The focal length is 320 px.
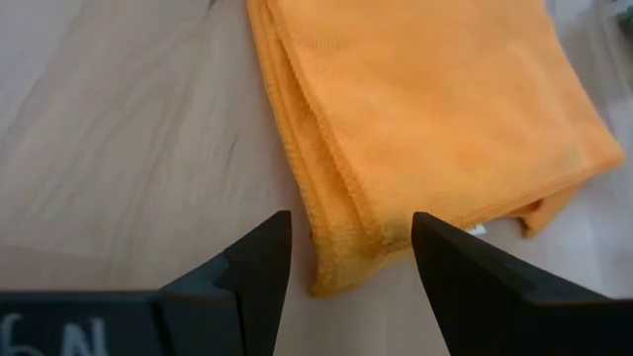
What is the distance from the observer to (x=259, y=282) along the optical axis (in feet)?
0.249

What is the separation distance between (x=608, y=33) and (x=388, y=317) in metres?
0.364

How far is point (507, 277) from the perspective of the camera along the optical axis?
0.214ft

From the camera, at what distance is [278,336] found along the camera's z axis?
0.356 ft

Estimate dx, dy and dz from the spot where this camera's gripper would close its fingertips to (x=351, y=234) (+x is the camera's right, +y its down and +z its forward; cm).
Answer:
(0.1, 0.1, 0.1)

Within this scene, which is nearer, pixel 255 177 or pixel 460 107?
pixel 255 177

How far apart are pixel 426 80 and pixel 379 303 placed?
0.103 m

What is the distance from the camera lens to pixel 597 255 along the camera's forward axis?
0.623ft

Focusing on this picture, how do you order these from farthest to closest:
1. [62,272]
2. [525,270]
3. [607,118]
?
[607,118] → [62,272] → [525,270]

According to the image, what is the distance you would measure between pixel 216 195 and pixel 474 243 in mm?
84

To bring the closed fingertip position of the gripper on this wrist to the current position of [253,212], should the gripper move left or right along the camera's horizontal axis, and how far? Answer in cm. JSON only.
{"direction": "left", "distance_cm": 3.4}

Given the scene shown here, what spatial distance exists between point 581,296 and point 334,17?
0.438 ft

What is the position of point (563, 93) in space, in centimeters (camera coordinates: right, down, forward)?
(14.8, -5.1, 19.2)

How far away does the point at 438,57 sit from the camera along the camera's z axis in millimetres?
159

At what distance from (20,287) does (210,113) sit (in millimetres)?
77

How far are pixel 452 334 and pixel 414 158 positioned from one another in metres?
0.071

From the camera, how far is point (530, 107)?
172mm

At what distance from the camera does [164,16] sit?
13.0 cm

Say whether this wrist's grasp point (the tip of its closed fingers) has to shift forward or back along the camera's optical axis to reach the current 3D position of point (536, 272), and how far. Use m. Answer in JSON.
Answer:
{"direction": "back", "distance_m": 0.042}

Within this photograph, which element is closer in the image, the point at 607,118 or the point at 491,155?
the point at 491,155

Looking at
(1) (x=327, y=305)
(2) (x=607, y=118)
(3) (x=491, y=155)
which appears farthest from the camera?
(2) (x=607, y=118)

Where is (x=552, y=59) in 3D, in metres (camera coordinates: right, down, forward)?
(0.147, -0.074, 0.198)

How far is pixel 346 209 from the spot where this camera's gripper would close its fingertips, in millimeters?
9

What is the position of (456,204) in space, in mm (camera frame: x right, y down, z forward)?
(56, 10, 128)

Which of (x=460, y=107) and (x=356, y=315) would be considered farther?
(x=460, y=107)

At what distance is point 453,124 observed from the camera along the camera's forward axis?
14.7 centimetres

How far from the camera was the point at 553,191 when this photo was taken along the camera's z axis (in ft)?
0.517
